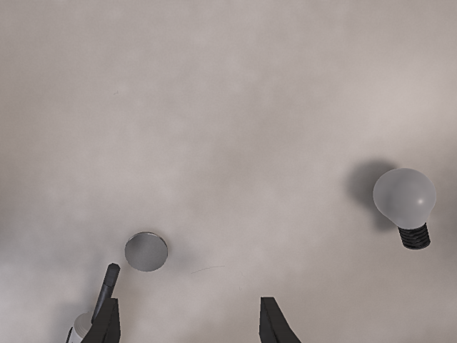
Left/right offset of the coin with respect to the end effector?
Left 2.2 cm
Left/right offset of the bulb with respect to the end effector?
Right 9.4 cm
Left/right offset of the spot at pixel <429, 69> with respect to the end effector?
Right 10.8 cm
Left/right offset of the spot at pixel <331, 155> with respect to the end effector?
Right 6.9 cm
Left/right offset of the spot at pixel <82, 163> with respect to the end effector?
Left 5.2 cm
